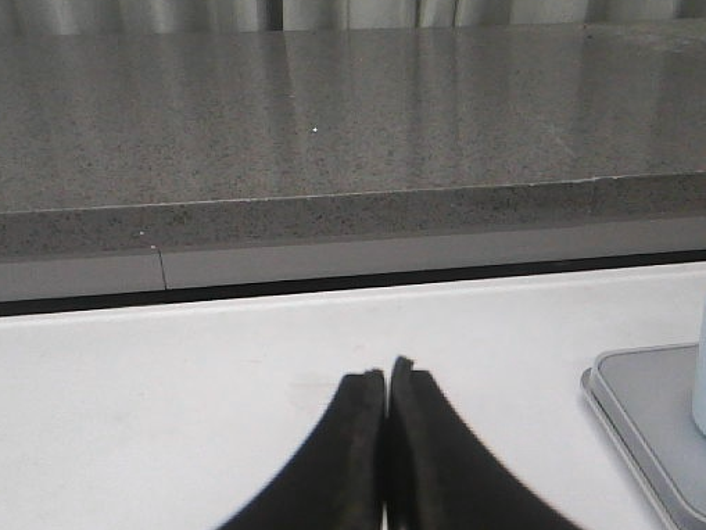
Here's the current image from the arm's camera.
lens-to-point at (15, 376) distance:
20.4 in
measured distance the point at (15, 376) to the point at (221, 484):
7.8 in
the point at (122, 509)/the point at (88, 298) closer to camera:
the point at (122, 509)
